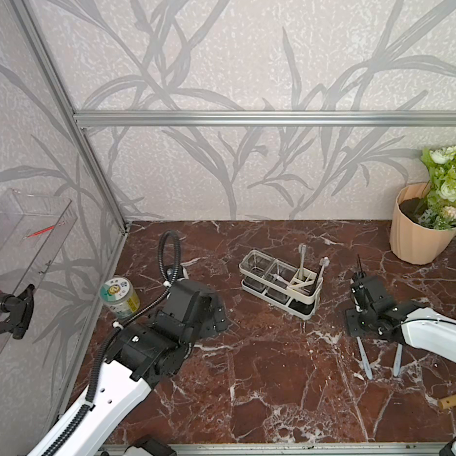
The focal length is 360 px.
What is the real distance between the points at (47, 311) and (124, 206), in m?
0.446
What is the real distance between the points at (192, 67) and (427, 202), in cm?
73.1
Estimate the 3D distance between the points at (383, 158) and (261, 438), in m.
0.837
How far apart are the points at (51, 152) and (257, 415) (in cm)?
82.5
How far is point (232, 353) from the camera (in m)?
0.935
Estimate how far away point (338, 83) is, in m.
0.919
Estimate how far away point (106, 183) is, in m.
1.117
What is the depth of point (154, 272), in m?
1.114
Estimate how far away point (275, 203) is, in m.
1.214
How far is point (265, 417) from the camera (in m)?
0.835
